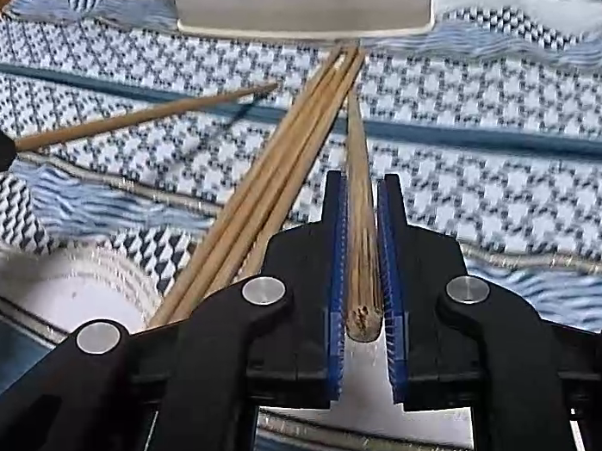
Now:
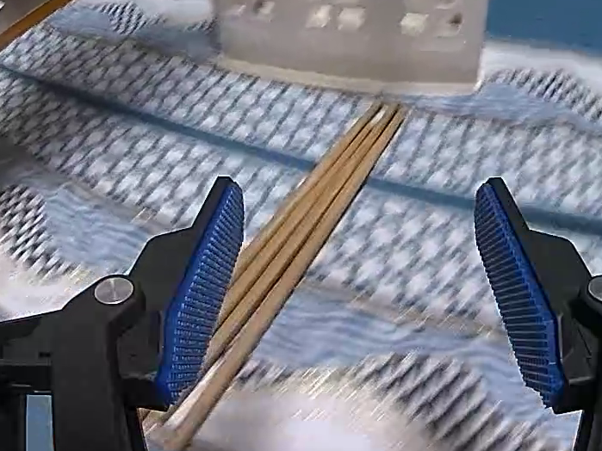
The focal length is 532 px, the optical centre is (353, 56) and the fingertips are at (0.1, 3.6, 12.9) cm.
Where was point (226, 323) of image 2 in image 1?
[219, 272]
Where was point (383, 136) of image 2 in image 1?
[345, 81]
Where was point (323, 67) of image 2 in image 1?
[280, 22]
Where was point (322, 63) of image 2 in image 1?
[279, 18]
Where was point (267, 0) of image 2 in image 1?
out of view
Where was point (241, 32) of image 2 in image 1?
out of view
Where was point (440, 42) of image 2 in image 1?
out of view
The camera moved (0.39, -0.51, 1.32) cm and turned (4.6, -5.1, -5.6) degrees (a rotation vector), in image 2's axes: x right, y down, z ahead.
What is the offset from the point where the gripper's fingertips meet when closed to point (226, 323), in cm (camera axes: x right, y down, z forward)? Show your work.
In image 1: (219, 272)
Lens distortion: too large to triangulate
Depth by eye ≈ 21.3 cm
Right of the camera ≈ -5.8 cm
Down from the camera ≈ 12.0 cm
Offset = (right, down, depth) − fingertips = (-5.8, 12.0, 21.3) − (0.1, 3.6, 12.9) = (-5.9, 8.4, 8.4) cm
Would closing now pinch that exact spot? no
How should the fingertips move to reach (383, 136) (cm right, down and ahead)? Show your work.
In image 1: (345, 81)
Lens distortion: too large to triangulate
Depth by eye ≈ 31.8 cm
Right of the camera = (x − centre x) × depth ÷ focal length = (383 − 353) × 31.8 ÷ 532 = 1.8 cm
Down from the camera = (y − centre y) × depth ÷ focal length = (136 − 56) × 31.8 ÷ 532 = 4.8 cm
Offset = (right, down, depth) − fingertips = (1.8, 4.8, 31.8) − (0.1, 3.6, 12.9) = (1.7, 1.2, 18.9) cm
Would closing now pinch that exact spot? no
